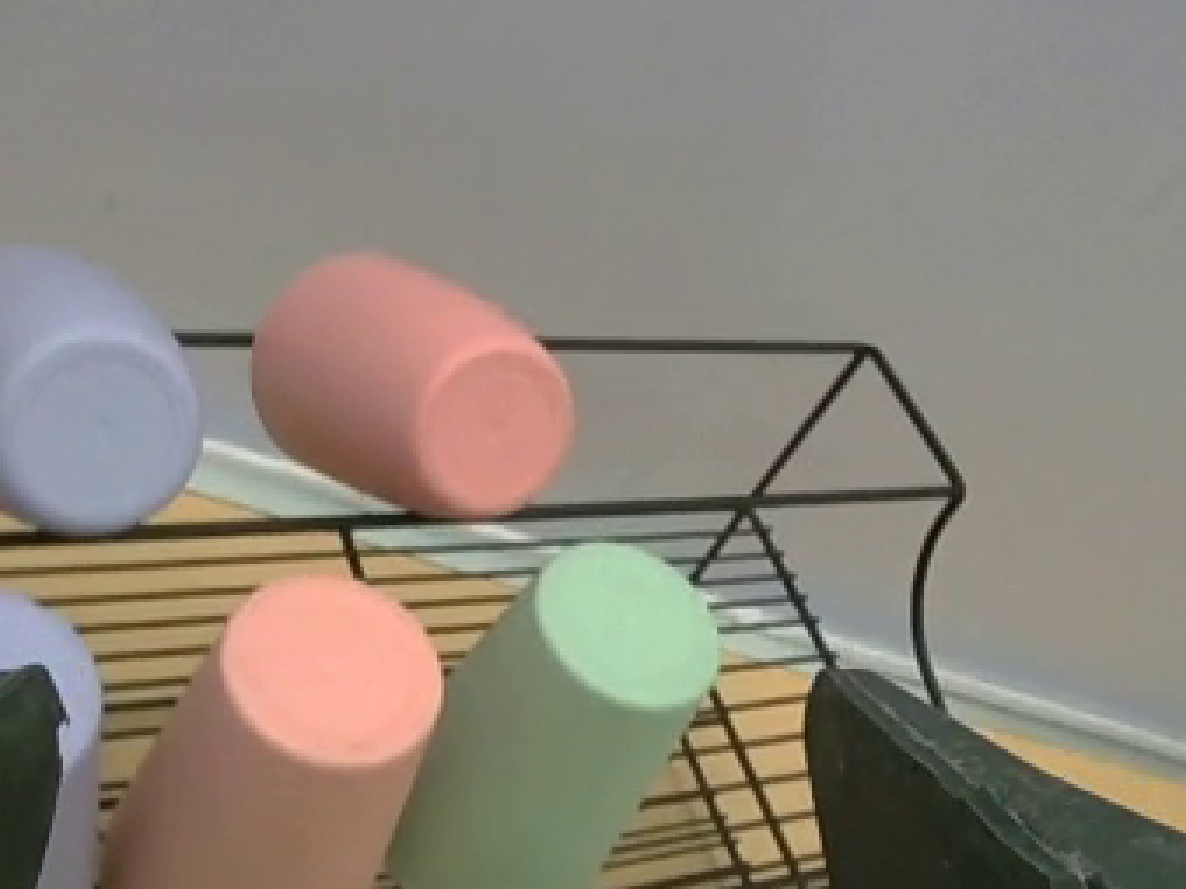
If the gripper were directly over the pink cup located at (393, 383) but should be over the sage green cup located at (572, 701), which way should it shift to correct the error, left or right? right
Looking at a see-through print of this image from the printed side, is the pink cup located at (393, 383) to the left or right of the sage green cup located at (572, 701)? left
